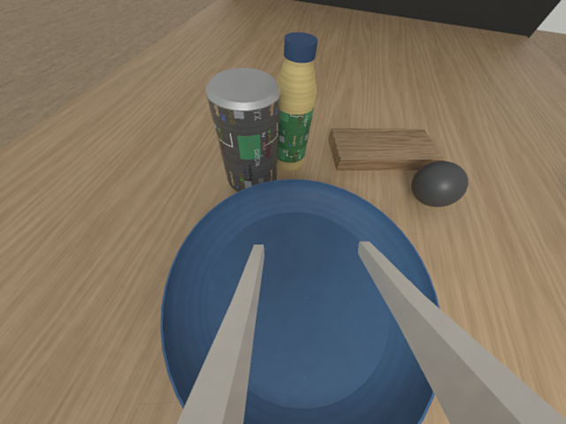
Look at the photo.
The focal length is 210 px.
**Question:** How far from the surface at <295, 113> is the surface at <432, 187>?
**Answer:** roughly 0.177 m

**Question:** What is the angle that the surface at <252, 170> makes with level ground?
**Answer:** roughly 90°

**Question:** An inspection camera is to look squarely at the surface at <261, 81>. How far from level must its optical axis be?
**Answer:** roughly 90°

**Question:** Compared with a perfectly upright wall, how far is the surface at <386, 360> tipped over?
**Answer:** roughly 60°

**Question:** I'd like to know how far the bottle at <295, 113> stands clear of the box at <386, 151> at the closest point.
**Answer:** roughly 0.045 m

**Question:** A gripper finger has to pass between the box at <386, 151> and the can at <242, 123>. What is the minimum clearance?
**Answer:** roughly 0.086 m

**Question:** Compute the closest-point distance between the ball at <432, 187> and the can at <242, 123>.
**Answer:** roughly 0.172 m

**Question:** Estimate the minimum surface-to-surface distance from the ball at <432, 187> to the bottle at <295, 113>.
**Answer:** roughly 0.142 m

